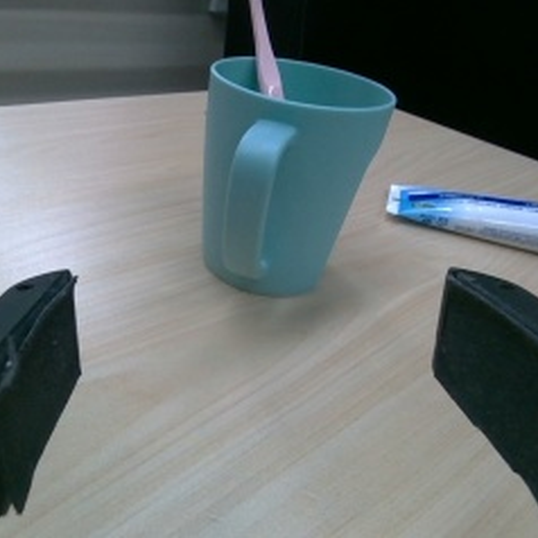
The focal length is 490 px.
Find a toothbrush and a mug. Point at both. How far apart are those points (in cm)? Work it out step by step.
Toothbrush: pixel (270, 77), depth ~ 24.3 cm
Mug: pixel (292, 148), depth ~ 19.9 cm
Difference across the image ~ 4.6 cm
Depth difference = 24.3 - 19.9 = 4.4 cm
Straight-line distance = sqrt(difference across the image**2 + depth difference**2) = sqrt(4.6**2 + 4.4**2) = 6.4 cm
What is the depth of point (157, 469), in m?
0.165
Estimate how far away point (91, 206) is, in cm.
31.0
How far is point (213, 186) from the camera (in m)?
0.235
